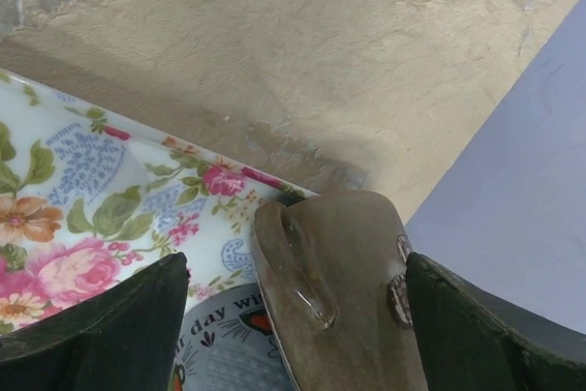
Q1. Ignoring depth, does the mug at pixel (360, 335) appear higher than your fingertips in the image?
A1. no

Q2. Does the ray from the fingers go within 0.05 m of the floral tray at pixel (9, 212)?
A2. no

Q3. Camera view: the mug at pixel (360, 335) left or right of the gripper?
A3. right

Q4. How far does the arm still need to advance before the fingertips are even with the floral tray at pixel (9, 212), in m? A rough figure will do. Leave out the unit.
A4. 0.01

